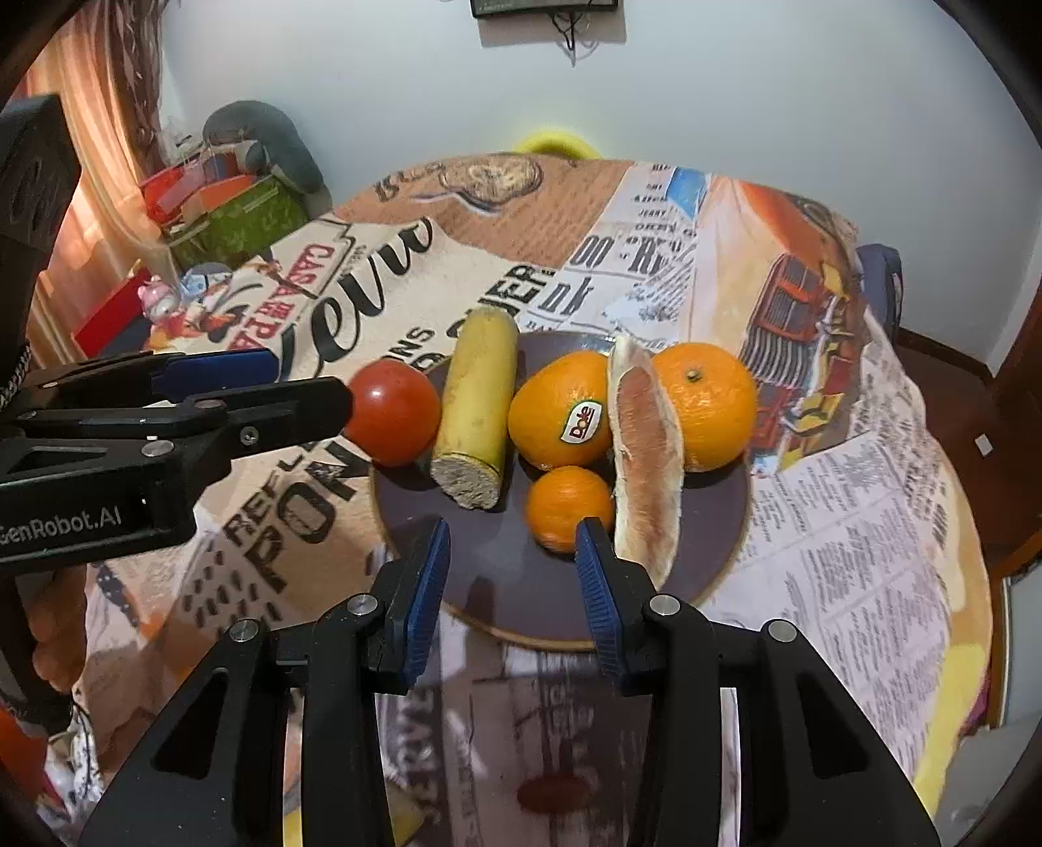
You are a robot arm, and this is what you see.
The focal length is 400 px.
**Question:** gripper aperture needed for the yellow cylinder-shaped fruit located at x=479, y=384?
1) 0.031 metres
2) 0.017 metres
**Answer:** 1

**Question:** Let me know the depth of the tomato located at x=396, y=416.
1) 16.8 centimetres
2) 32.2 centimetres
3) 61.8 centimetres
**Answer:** 1

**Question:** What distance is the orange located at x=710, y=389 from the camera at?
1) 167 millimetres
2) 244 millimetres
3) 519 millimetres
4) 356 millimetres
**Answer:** 1

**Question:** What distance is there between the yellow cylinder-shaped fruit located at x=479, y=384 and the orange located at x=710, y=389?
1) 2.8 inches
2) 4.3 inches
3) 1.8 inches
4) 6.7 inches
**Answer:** 2

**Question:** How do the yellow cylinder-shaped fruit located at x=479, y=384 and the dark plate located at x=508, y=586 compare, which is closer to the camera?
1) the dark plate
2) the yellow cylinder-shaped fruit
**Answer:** 1

